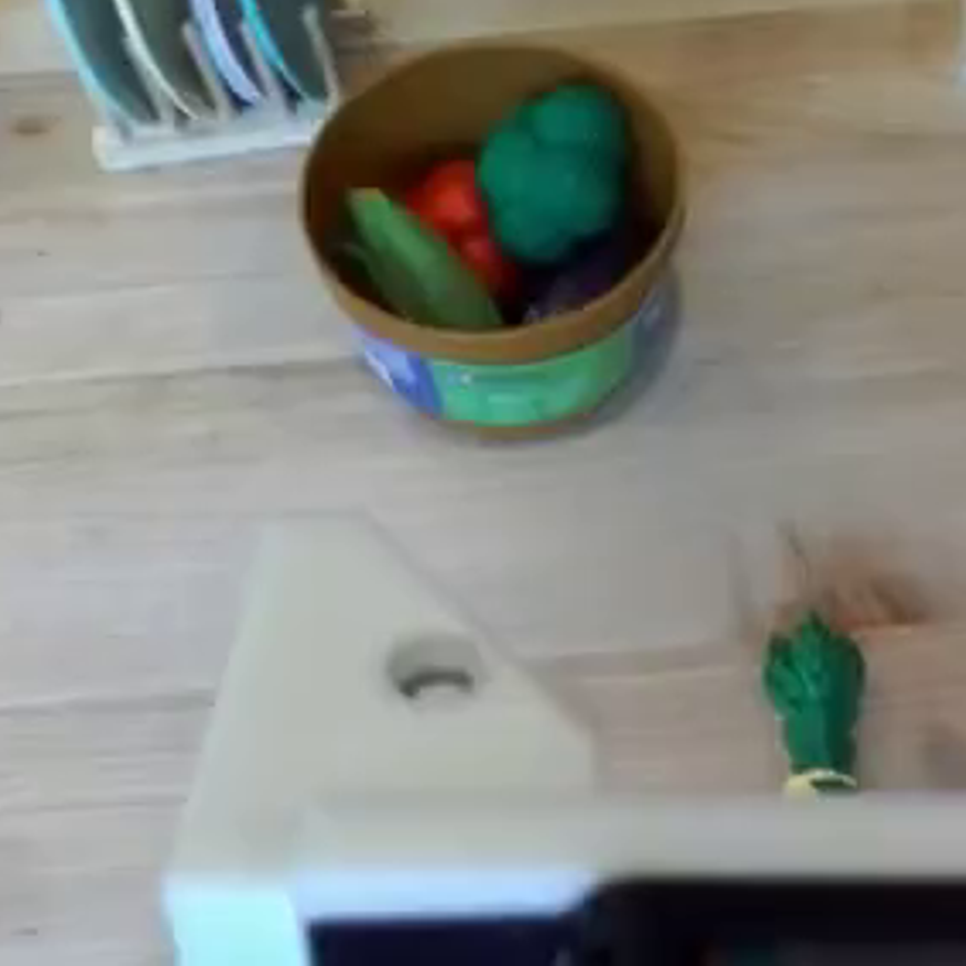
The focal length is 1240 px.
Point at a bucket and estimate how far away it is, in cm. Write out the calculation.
Location: (523, 380)
Opposite edges: (491, 46), (491, 431)
Size in pixels = 431 - 46 = 385 px
Real size ≈ 14.9 cm
Depth = focal length · real size / size in pixels = 1240 · 14.9 / 385 = 48.0 cm
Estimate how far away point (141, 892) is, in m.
0.418
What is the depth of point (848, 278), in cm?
53.3
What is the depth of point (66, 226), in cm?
56.6
